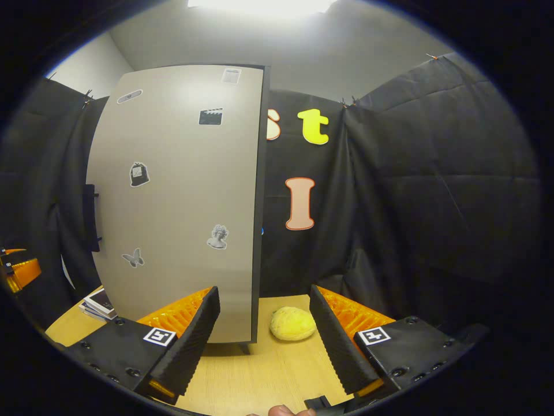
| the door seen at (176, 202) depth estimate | 30 cm |
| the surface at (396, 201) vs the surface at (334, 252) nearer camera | The surface at (396, 201) |
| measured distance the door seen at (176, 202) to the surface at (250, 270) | 21 cm |
